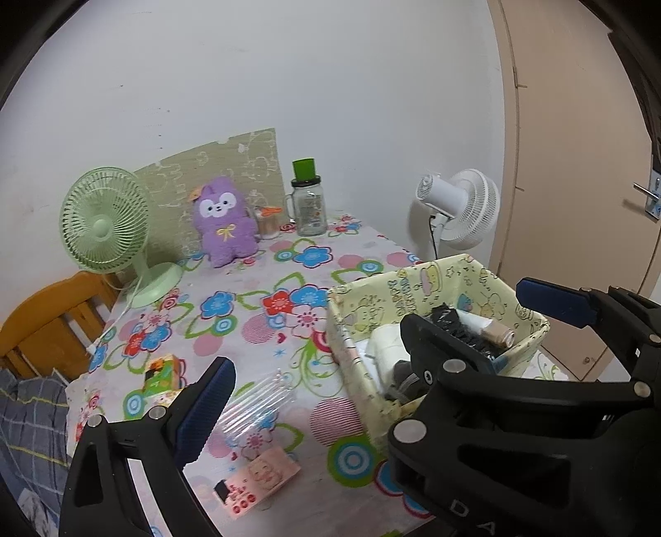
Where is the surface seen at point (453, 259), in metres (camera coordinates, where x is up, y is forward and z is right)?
(0.037, 0.293, 0.150)

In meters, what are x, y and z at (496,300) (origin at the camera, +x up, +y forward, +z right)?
(-0.014, 0.250, 0.189)

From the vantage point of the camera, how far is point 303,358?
1.043 ft

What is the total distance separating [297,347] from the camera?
13.18 inches

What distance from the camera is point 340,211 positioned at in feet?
2.42

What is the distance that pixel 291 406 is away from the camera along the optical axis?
262 mm

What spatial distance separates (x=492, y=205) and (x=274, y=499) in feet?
2.71

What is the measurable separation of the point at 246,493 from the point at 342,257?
43.7 centimetres

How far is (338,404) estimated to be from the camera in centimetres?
25.9

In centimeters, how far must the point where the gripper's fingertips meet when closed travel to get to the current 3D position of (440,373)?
7.3

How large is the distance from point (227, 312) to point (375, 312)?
10.17 inches

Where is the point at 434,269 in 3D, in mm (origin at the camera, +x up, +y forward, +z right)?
(23, 289, 121)

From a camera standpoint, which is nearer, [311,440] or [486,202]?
[311,440]

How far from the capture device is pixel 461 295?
0.31 meters

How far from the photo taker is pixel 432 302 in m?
0.31

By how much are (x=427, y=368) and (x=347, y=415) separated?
20.2 centimetres

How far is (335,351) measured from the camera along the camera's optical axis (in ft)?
0.88

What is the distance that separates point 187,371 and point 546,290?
40.5cm

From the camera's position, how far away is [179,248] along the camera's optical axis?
0.61 m

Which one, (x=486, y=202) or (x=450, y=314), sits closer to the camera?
(x=450, y=314)

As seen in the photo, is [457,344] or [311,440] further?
[311,440]

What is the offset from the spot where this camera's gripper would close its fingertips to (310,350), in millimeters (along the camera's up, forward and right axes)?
(-46, 199, -30)

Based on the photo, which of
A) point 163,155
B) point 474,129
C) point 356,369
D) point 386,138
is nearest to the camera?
point 356,369

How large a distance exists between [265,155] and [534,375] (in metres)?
0.73

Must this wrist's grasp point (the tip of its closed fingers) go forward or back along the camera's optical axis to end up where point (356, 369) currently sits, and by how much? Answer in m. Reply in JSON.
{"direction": "forward", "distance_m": 0.054}

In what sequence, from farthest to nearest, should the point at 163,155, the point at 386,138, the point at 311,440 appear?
the point at 386,138, the point at 163,155, the point at 311,440

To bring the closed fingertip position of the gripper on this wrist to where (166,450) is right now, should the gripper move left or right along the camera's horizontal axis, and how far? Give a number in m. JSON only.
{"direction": "left", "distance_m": 0.049}
